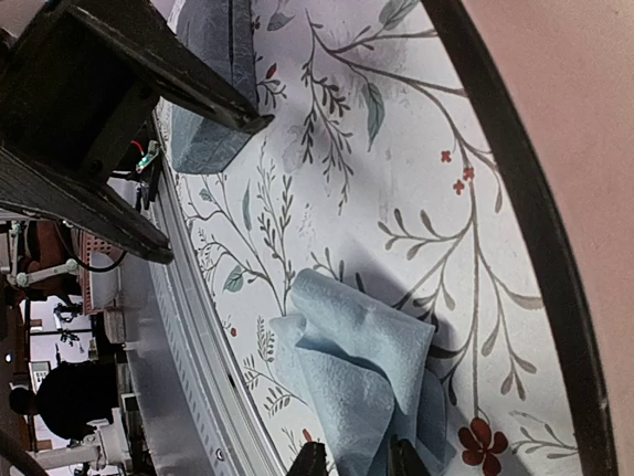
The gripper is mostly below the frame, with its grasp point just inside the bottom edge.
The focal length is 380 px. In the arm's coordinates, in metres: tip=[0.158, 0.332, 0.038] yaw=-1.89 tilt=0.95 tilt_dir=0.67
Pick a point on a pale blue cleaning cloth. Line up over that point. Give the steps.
Pale blue cleaning cloth: pixel (352, 353)
Going straight down, the gripper lands at: (355, 455)
Error right in the picture ≈ -0.015 m
Error up in the picture ≈ 0.024 m
Picture right, in the arm's axes = (cos(yaw), sin(yaw)) = (cos(-1.89), sin(-1.89)) = (-0.314, -0.949)
Picture up, in the arm's axes = (-sin(yaw), cos(yaw)) = (0.949, -0.314)
Move = error right * picture right + error up * picture up = -0.015 * (-0.314, -0.949) + 0.024 * (0.949, -0.314) = (0.027, 0.007) m
New position = tip + move = (0.158, 0.332) + (0.027, 0.007) = (0.185, 0.339) m
Length of the move = sqrt(0.027^2 + 0.007^2) = 0.028 m
Lined up before the move (within 0.02 m)? 0.028 >= 0.02, so no
